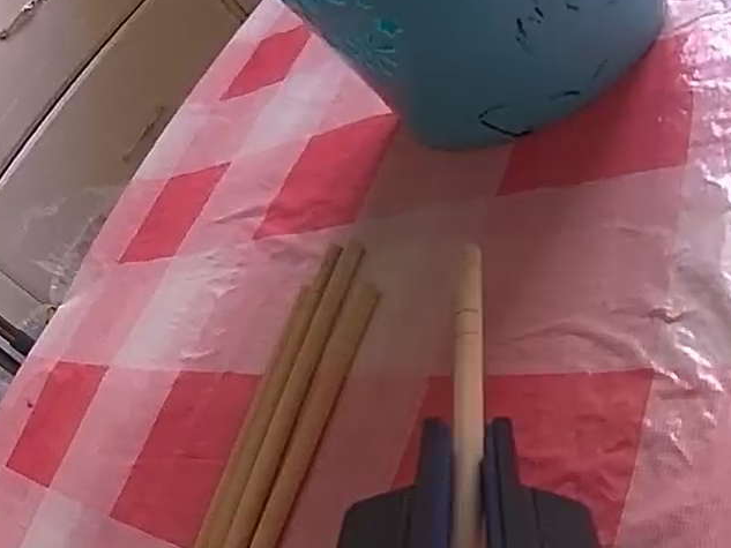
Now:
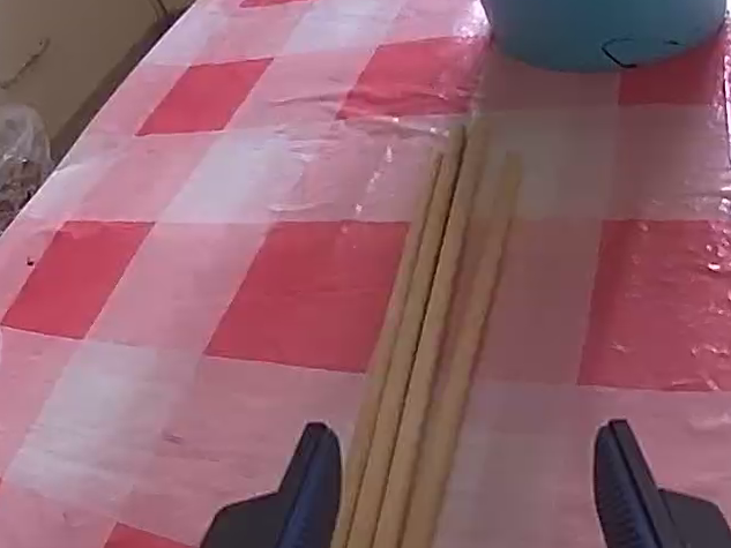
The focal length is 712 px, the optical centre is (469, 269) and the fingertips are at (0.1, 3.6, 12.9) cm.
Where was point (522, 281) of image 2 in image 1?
[332, 465]
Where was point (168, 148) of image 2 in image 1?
[133, 279]
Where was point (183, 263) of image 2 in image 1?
[113, 415]
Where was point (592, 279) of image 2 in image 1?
[397, 465]
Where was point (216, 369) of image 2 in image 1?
[111, 534]
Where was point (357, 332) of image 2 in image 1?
[197, 509]
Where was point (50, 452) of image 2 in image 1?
out of view
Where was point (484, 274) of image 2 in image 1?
[304, 450]
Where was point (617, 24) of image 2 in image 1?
[486, 89]
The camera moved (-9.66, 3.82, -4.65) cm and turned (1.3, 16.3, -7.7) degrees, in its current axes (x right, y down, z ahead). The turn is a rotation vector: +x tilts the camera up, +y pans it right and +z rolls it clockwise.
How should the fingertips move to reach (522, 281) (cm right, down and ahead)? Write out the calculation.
Match in image 1: (332, 465)
Lens distortion: small
Corrected for the turn = (332, 465) rotated by (-1.3, -16.3, 7.7) degrees = (71, 468)
Disparity in x = 71 - 522 = -451 px
Pixels from centre = 71 - 469 = -398 px
Depth = (focal length * move right - pixels from centre * move ahead) / disparity = (712 * (-9.66) - (-398) * (-4.65)) / (-451) = (-6877.92 - 1850.7) / (-451) = -8728.62 / (-451) = 19.4 cm
Right of the camera = (x - centre x) * depth / focal length = (522 - 469) * 19.4 / 712 = 1.4 cm
Down from the camera = (y - centre y) * depth / focal length = (281 - 269) * 19.4 / 712 = 0.3 cm
From the fingertips = (right, down, depth) - fingertips = (1.4, 0.3, 19.4) - (0.1, 3.6, 12.9) = (1.3, -3.3, 6.5) cm
Would closing now pinch that exact spot? no
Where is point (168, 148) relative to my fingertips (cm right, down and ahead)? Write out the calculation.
Match in image 1: (133, 279)
Lens distortion: noticeable, but triangulation still works here
Corrected for the turn = (133, 279) rotated by (-1.3, -16.3, 7.7) degrees = (-161, 229)
Disparity in x = -161 - 168 = -329 px
Pixels from centre = -161 - 469 = -630 px
Depth = (focal length * move right - pixels from centre * move ahead) / disparity = (712 * (-9.66) - (-630) * (-4.65)) / (-329) = (-6877.92 - 2929.5) / (-329) = -9807.42 / (-329) = 29.8 cm
Right of the camera ~ -13.6 cm
Down from the camera ~ -5.5 cm
From the fingertips = (right, down, depth) - fingertips = (-13.6, -5.5, 29.8) - (0.1, 3.6, 12.9) = (-13.7, -9.1, 16.9) cm
Would closing now pinch that exact spot? no
